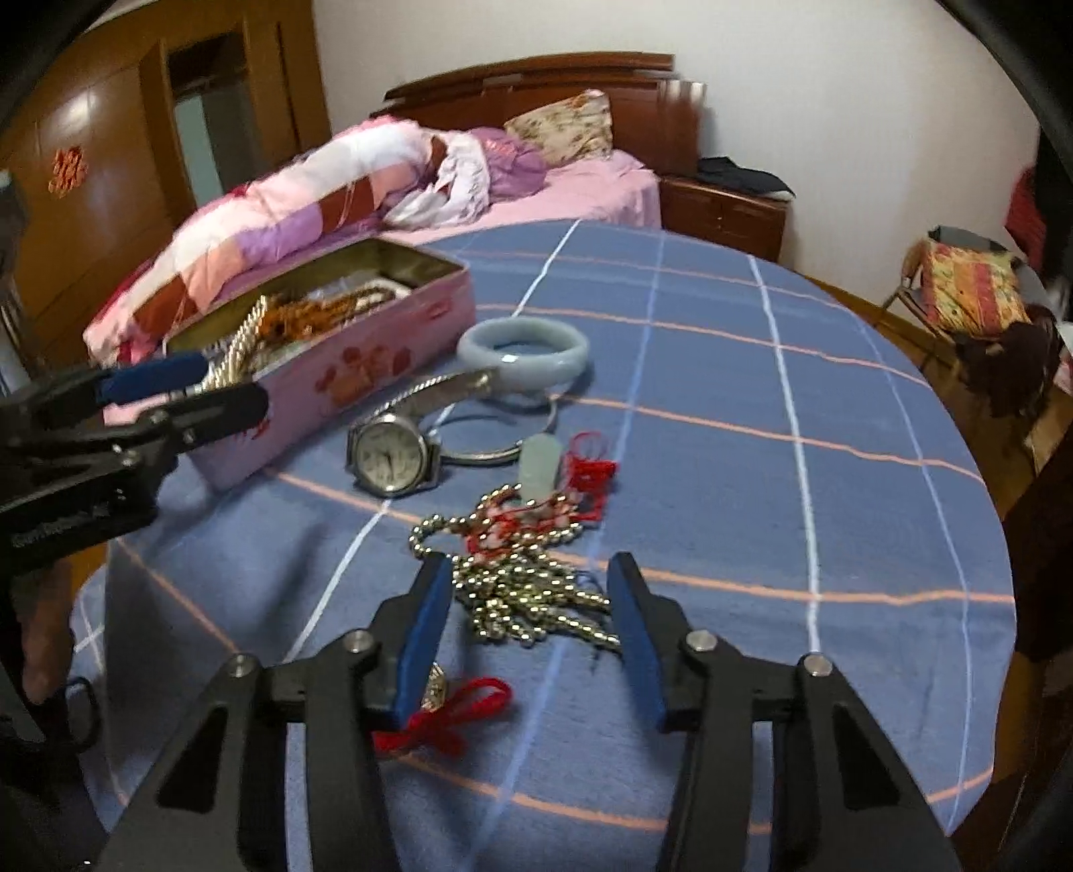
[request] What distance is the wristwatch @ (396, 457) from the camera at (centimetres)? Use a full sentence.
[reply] The z-distance from the camera to the wristwatch @ (396, 457) is 17.2 centimetres.
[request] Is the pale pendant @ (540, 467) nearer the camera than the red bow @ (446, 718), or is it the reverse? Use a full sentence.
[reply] Of the pale pendant @ (540, 467) and the red bow @ (446, 718), the shallower in depth is the red bow.
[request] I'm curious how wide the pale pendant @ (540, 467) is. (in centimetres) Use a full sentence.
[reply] From the image, the width of the pale pendant @ (540, 467) is estimated at 1.7 centimetres.
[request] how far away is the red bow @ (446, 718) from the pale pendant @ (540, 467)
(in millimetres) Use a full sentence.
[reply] Between the pale pendant @ (540, 467) and the red bow @ (446, 718), the distance is 104 millimetres.
